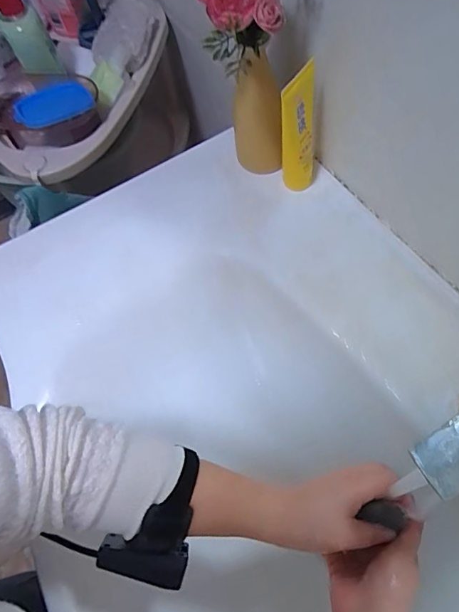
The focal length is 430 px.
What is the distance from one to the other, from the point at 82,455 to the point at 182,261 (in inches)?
11.80

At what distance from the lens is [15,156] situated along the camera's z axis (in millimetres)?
649

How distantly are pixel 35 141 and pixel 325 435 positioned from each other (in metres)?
0.608

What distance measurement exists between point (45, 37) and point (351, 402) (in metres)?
0.655

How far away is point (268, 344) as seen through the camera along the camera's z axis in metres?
0.531

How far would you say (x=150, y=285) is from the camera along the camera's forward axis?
56.4 centimetres

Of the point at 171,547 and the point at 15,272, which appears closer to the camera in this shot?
the point at 171,547

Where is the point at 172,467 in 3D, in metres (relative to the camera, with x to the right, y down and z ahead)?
(-0.041, 0.123, 0.336)

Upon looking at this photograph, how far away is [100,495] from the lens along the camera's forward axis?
314mm

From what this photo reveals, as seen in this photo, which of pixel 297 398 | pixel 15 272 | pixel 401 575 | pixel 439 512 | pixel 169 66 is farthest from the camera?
pixel 169 66

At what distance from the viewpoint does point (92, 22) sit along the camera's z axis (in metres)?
0.756

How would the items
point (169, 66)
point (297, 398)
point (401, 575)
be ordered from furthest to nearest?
point (169, 66) → point (297, 398) → point (401, 575)

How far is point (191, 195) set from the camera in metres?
0.578

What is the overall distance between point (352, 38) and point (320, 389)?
38.3 centimetres

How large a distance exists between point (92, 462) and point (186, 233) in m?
0.327

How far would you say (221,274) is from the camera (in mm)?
551

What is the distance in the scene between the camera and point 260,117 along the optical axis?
51.0 cm

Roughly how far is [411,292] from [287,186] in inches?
8.22

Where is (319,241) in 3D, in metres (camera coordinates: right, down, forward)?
(0.114, -0.079, 0.522)

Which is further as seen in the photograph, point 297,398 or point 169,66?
point 169,66

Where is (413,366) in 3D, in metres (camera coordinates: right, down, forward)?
(0.210, 0.069, 0.466)

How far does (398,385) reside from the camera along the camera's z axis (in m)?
0.469
